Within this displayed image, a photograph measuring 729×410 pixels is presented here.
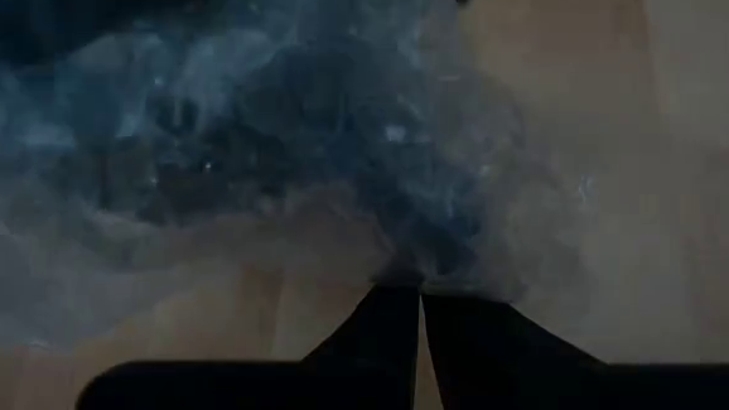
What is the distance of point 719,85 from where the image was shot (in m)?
0.143

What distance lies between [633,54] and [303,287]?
15.2cm

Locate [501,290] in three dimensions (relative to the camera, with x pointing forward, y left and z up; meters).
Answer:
(0.132, -0.045, -0.028)

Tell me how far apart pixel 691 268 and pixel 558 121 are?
6.5cm

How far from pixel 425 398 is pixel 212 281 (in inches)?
3.34

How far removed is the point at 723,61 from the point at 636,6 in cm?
3.8

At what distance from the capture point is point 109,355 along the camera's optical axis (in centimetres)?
14.7

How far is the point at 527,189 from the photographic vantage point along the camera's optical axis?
0.144 meters

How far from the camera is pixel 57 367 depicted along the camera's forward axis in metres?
0.147

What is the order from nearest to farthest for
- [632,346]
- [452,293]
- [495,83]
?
[452,293] → [632,346] → [495,83]

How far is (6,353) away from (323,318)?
11.5cm

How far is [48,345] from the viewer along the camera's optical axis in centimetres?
14.9

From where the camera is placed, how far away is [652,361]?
119mm

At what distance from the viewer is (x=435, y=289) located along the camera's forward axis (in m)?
0.087

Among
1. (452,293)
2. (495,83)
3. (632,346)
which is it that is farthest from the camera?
(495,83)

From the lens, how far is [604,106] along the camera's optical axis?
0.146 m

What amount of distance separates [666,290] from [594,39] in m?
0.097

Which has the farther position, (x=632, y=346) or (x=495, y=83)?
(x=495, y=83)

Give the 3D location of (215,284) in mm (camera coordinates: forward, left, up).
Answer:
(151, 54, -29)

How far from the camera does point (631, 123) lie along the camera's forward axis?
14.3 centimetres

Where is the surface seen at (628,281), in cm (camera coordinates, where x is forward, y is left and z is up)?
(12.7, -8.5, -2.5)
